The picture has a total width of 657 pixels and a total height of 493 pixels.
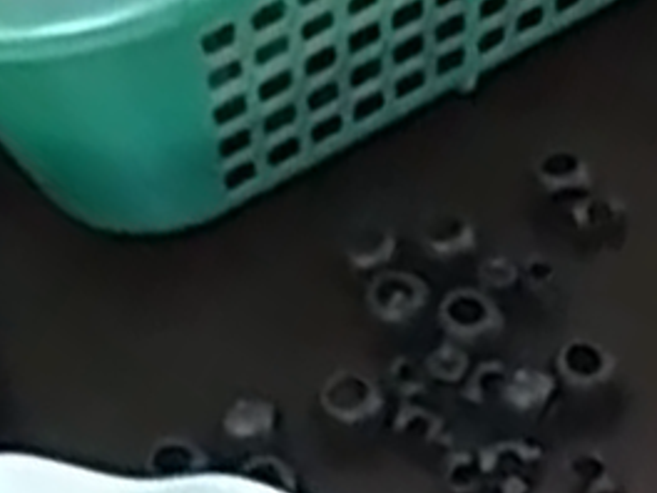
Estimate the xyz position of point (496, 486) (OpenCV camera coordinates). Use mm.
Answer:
(33, 47, 382)

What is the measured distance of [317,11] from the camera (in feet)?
1.292

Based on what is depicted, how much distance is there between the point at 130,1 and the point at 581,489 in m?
0.129

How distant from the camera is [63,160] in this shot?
0.413 metres

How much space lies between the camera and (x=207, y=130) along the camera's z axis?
40.3 centimetres

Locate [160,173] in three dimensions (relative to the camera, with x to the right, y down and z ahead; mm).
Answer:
(-35, -15, 415)

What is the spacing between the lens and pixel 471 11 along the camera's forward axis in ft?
1.388

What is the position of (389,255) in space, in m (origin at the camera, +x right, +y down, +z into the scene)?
(0.013, 0.002, 0.421)

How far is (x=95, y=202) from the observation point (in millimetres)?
425

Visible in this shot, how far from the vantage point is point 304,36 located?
0.399 m

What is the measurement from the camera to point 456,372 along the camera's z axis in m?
0.398

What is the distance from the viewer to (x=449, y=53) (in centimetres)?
43.2

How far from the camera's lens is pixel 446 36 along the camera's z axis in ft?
1.399
